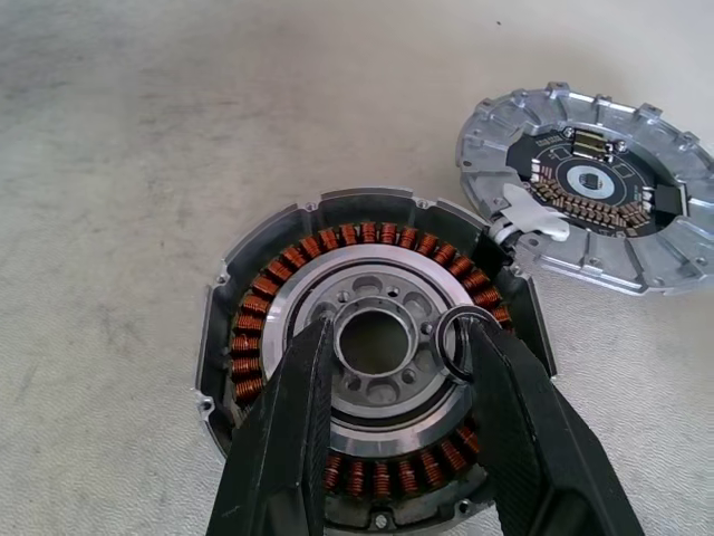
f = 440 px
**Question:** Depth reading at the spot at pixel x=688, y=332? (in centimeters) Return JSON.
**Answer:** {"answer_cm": 14.2}

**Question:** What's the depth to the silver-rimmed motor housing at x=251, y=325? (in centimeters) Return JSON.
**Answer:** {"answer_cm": 11.6}

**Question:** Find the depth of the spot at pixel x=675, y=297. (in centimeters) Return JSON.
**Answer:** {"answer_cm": 14.9}

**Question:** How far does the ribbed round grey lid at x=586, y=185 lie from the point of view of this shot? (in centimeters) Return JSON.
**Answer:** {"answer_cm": 14.4}

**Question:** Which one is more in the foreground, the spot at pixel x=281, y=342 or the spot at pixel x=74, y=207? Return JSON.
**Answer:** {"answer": "spot at pixel x=281, y=342"}

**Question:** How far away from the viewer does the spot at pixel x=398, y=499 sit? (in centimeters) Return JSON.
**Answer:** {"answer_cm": 9.8}

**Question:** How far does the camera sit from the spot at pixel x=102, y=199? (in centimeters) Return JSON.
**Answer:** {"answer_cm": 16.4}

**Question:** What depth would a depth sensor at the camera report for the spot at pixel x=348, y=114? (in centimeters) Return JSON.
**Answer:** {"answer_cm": 18.8}

